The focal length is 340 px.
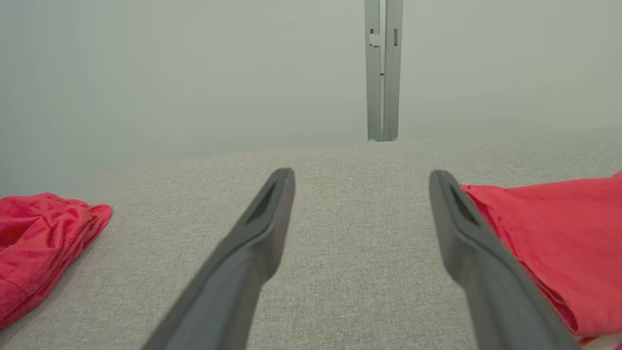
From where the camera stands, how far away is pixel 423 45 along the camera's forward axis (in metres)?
0.731

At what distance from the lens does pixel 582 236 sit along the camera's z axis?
9.24 inches

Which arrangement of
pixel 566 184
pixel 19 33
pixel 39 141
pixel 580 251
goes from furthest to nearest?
pixel 39 141 → pixel 19 33 → pixel 566 184 → pixel 580 251

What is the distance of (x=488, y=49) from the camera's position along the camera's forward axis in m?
0.729

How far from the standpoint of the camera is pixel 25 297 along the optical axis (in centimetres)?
28.1

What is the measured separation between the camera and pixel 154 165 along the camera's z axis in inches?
20.94

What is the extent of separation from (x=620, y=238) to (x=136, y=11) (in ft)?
2.821

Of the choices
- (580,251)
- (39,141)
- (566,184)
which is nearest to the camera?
(580,251)

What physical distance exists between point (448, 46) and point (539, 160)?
42.5 cm

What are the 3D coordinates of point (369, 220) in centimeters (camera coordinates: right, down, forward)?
(6.0, 4.5, 33.6)

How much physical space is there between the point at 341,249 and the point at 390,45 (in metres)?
0.580

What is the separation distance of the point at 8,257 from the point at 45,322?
0.060m

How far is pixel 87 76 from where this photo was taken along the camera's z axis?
0.782 m

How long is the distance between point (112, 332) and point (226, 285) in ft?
0.830

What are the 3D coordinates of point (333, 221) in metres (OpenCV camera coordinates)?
(0.023, 0.047, 0.341)

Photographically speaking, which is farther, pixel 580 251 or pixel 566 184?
pixel 566 184

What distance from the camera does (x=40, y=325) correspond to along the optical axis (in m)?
0.280

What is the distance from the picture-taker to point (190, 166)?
505 millimetres

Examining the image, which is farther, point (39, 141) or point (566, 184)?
point (39, 141)

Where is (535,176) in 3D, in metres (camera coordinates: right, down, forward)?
(0.268, 0.002, 0.373)

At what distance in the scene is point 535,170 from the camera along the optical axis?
38.5 centimetres

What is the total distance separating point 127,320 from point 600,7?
1.028 metres

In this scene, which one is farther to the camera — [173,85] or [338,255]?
[173,85]
